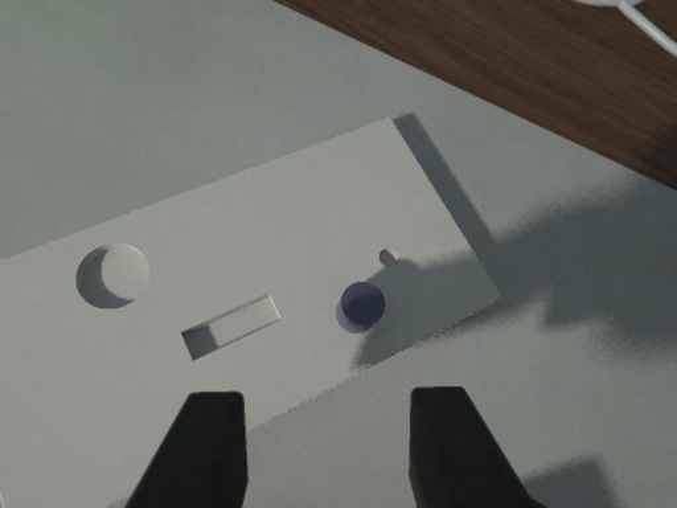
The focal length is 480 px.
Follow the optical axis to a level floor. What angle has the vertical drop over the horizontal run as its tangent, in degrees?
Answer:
About 68 deg.
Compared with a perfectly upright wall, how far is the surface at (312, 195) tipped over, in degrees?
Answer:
About 90 deg.
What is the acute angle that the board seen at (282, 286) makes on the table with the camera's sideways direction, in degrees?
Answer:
About 27 deg.
